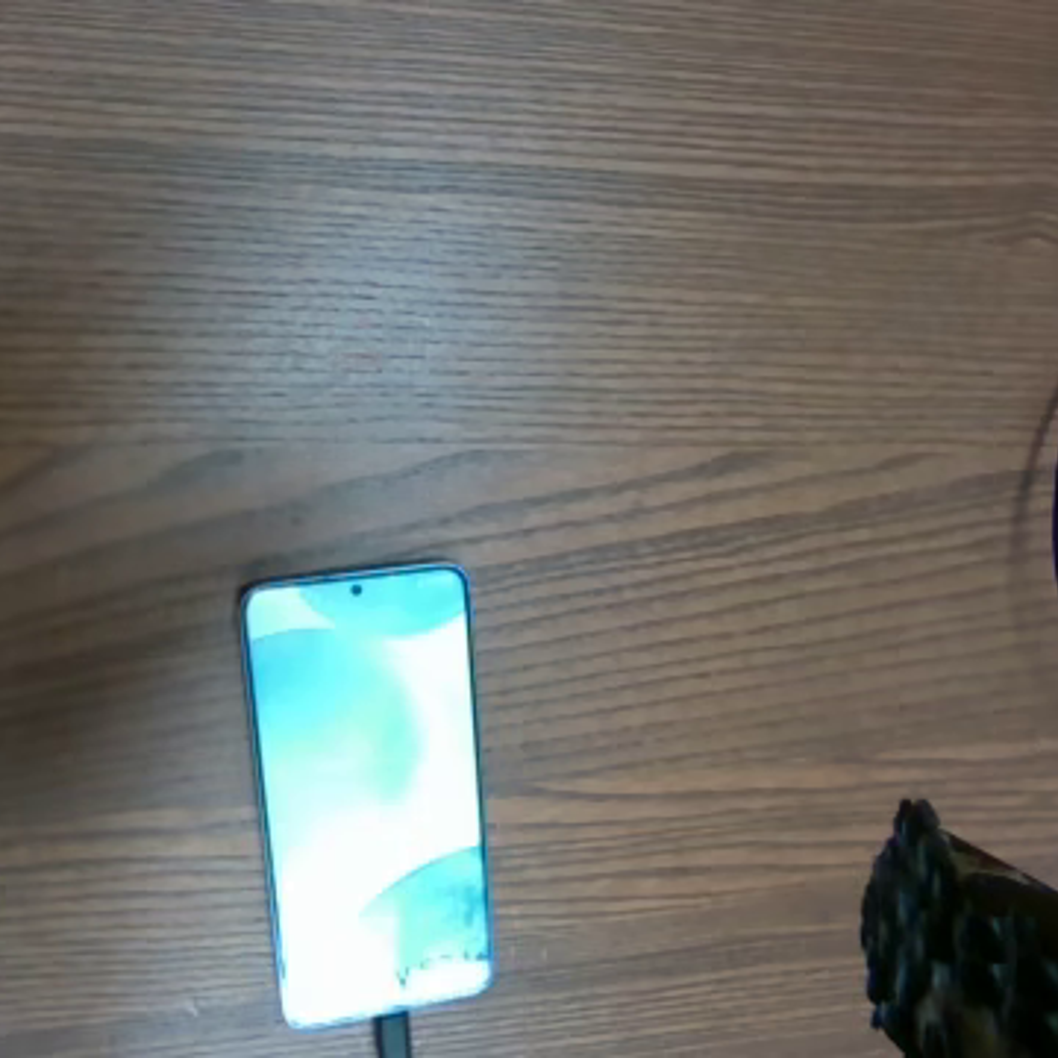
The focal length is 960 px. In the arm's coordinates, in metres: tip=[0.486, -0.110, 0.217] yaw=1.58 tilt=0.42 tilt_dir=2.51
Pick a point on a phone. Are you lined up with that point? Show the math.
Phone: pixel (354, 636)
Going straight down, the gripper lands at: (252, 553)
Offset right in the image ~ 0.032 m
Offset up in the image ~ -0.026 m
Image right, in the arm's axes = (cos(yaw), sin(yaw)) = (cos(1.58), sin(1.58)) = (-0.009, 1.000)
Image up, in the arm's axes = (-sin(yaw), cos(yaw)) = (-1.000, -0.009)
Move = offset right * image right + offset up * image up = 0.032 * (-0.009, 1.000) + (-0.026) * (-1.000, -0.009) = (0.026, 0.032) m
New position = tip + move = (0.486, -0.110) + (0.026, 0.032) = (0.512, -0.078) m
Length of the move = sqrt(0.026**2 + 0.032**2) = 0.041 m
Lined up (within 0.02 m)? 0.041 >= 0.02, so no
